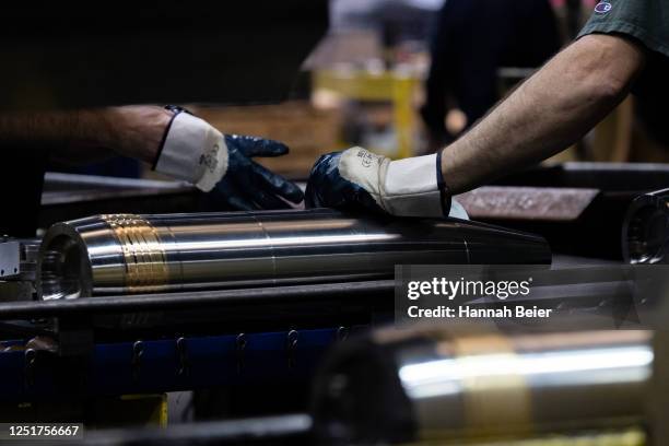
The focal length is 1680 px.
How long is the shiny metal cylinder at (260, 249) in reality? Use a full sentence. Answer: The object referred to as the shiny metal cylinder at (260, 249) is roughly 0.65 m long.
